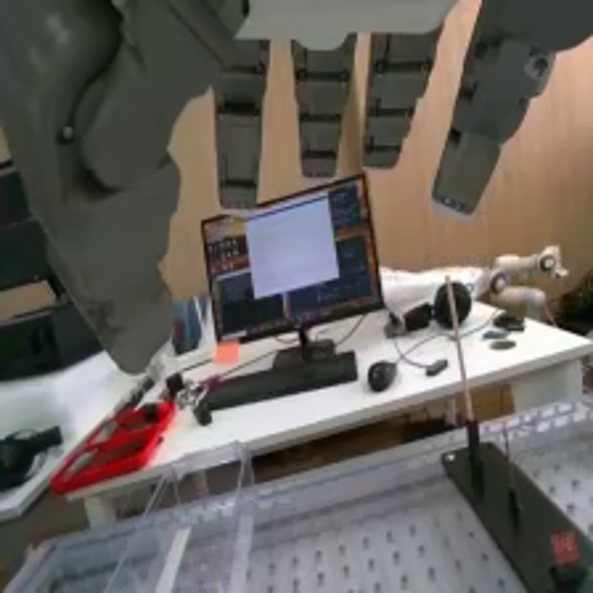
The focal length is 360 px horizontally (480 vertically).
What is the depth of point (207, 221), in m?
1.172
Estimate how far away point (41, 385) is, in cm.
101.5
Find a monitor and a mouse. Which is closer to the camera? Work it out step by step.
Monitor: pixel (303, 260), depth ≈ 113.2 cm
Mouse: pixel (382, 374), depth ≈ 83.4 cm
Comparison: 83.4 < 113.2
Answer: mouse
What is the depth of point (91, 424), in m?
1.082
